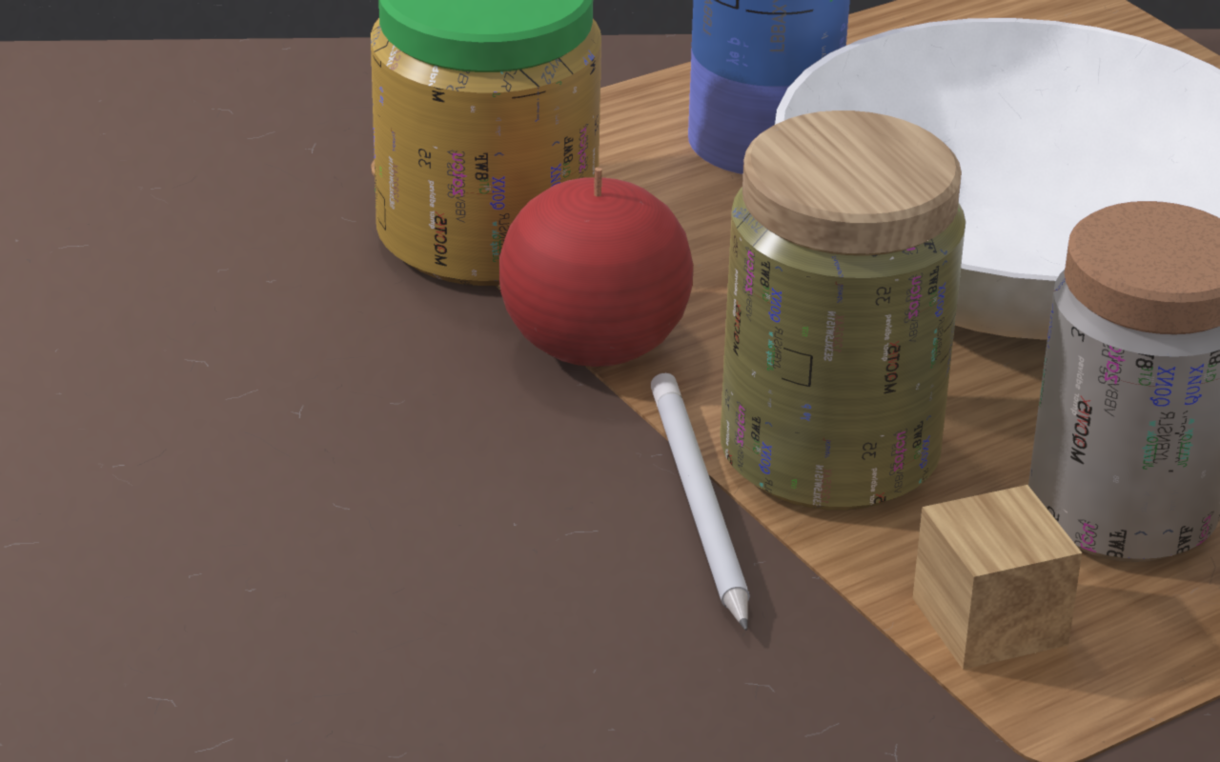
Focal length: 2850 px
Prompt: Determine whether the point at (921, 123) or the pen at (701, 497) is closer to the camera.
Response: the pen at (701, 497)

Prompt: Which one is less deep in the scene, the block at (996, 576) or the point at (514, 78)?
Response: the block at (996, 576)

Prompt: Out of the point at (885, 315) and the point at (1113, 188), which is closer in?
Response: the point at (885, 315)

Prompt: If you stretched a string from the block at (996, 576) straight to the jar at (1133, 384), how long would it be?
Response: about 7.5 cm

